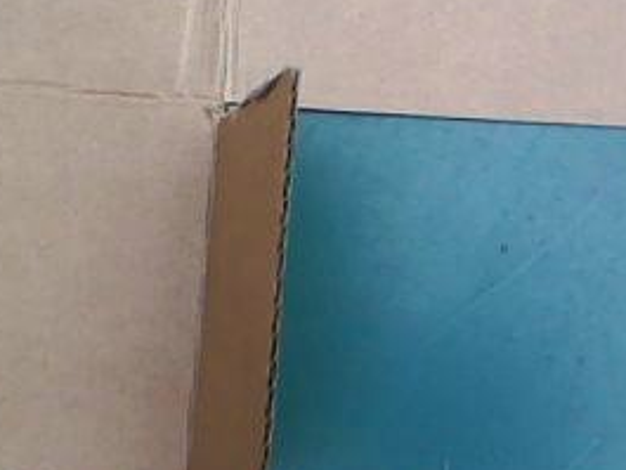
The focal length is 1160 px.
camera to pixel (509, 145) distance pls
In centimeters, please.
The camera is 27.3 centimeters from pixel (509, 145).
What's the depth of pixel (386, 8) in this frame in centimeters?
Roughly 27.6 centimeters.
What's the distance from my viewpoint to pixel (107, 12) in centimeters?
It's about 28.1 centimeters away.
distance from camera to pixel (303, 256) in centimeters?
Close to 27.5 centimeters.
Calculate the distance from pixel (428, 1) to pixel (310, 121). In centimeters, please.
roughly 4.0 centimeters
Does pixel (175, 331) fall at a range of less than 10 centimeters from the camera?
no
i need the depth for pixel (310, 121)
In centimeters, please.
Close to 27.8 centimeters.
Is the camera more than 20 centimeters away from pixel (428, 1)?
yes
